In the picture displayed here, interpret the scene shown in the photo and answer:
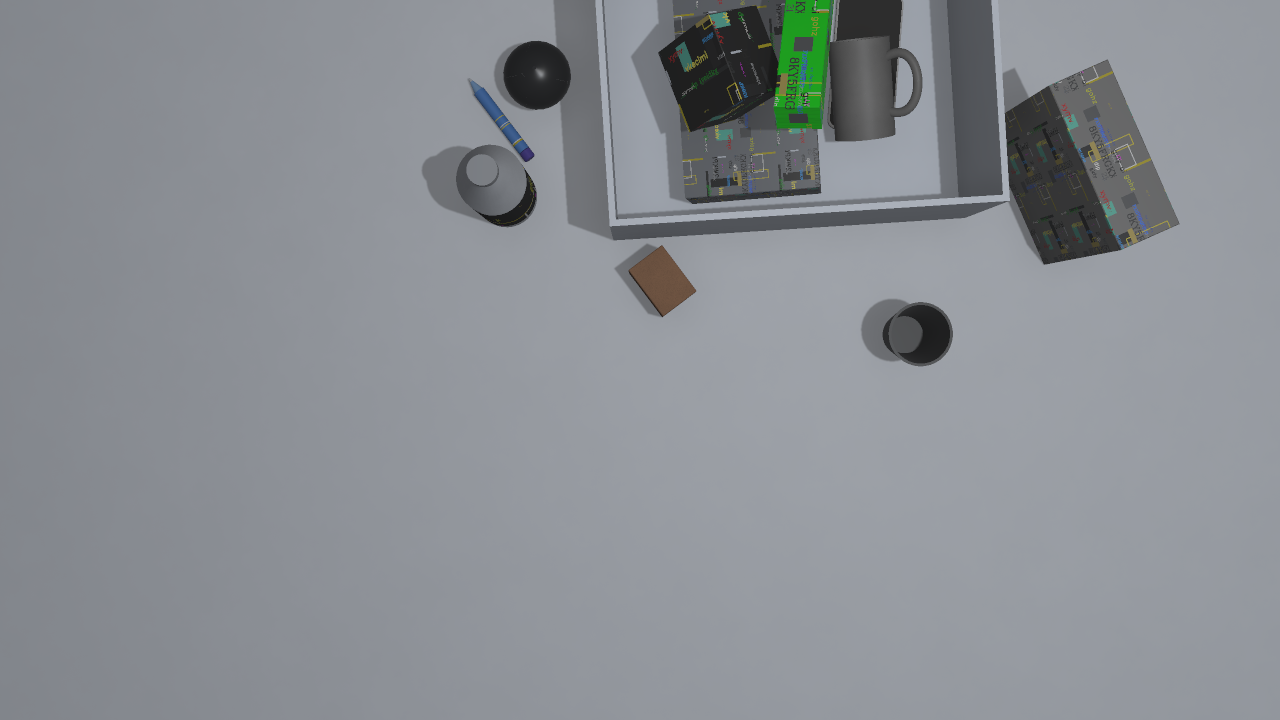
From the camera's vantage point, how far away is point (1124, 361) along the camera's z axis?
139.7 centimetres

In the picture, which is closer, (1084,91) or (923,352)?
(1084,91)

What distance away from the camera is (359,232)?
1.40 metres

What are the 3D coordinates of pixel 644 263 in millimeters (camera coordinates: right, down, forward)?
(5, -105, 1334)

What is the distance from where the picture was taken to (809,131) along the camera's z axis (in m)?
1.31

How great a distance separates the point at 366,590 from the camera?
1.40m

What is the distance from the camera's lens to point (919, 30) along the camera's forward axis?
54.65 inches

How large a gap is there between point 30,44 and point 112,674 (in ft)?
2.37

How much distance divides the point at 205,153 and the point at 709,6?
59.1cm

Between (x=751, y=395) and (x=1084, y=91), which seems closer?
(x=1084, y=91)

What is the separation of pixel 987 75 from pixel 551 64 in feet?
1.50

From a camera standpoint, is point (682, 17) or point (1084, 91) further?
point (682, 17)

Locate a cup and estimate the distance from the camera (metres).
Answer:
(919, 334), 1.392 metres

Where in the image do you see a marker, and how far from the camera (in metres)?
[502,122], 1.379 metres

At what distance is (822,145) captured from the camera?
4.561 feet

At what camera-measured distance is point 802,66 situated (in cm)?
120.1

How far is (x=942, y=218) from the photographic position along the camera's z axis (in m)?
1.38

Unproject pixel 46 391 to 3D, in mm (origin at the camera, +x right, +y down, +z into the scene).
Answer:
(-676, 36, 1398)

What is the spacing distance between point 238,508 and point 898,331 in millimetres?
778
